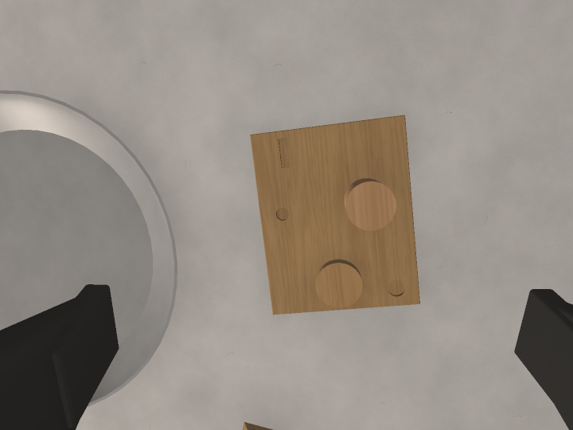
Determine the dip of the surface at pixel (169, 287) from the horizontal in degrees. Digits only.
41
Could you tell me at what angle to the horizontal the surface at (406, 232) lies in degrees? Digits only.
0
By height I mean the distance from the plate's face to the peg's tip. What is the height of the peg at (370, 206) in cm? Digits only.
4
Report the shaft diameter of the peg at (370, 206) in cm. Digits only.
3
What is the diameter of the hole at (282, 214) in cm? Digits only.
1
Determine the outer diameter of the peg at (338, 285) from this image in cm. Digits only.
3
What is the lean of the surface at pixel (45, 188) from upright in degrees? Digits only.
90
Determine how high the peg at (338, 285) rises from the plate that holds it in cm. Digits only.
1
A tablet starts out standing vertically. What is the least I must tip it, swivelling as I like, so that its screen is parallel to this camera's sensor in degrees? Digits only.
80
